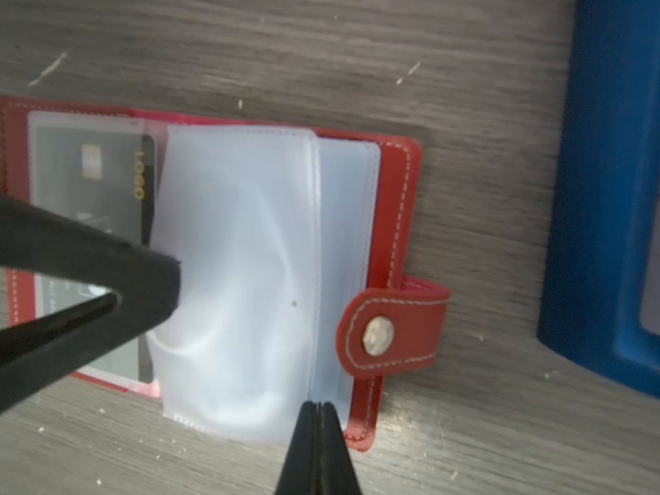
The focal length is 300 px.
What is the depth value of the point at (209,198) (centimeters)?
8.7 cm
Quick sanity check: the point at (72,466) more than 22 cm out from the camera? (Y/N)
N
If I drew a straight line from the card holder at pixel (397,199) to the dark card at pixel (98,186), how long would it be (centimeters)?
9.2 cm
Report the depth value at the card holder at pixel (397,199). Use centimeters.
8.3 cm
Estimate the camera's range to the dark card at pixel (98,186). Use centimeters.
9.2 cm
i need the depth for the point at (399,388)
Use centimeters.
10.7 cm
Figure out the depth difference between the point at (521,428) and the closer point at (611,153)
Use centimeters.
2.3 cm
